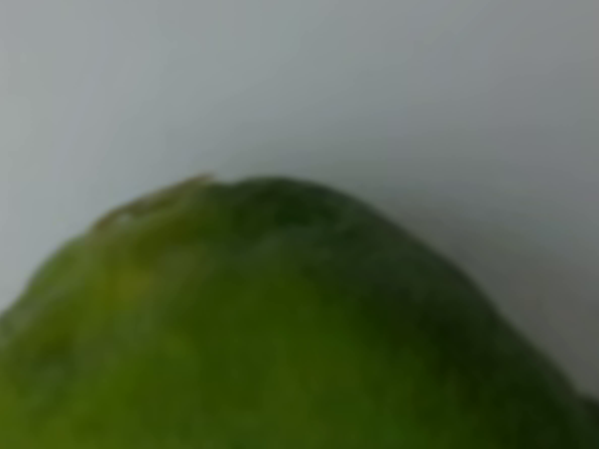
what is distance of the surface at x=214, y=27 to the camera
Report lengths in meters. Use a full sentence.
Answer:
The estimated depth of the surface at x=214, y=27 from the camera is 0.143 m.
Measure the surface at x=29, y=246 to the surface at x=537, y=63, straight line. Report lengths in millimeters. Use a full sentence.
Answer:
A straight line from the surface at x=29, y=246 to the surface at x=537, y=63 would be 62 mm long.
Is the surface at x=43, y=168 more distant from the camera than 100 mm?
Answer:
yes
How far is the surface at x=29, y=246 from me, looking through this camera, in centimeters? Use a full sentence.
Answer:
Relative to the camera, the surface at x=29, y=246 sits at a depth of 14.1 cm.
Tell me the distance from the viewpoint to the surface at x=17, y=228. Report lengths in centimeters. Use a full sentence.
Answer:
The estimated depth of the surface at x=17, y=228 from the camera is 14.2 cm.
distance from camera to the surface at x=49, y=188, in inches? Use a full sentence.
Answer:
In camera coordinates, the surface at x=49, y=188 has a depth of 5.6 in.
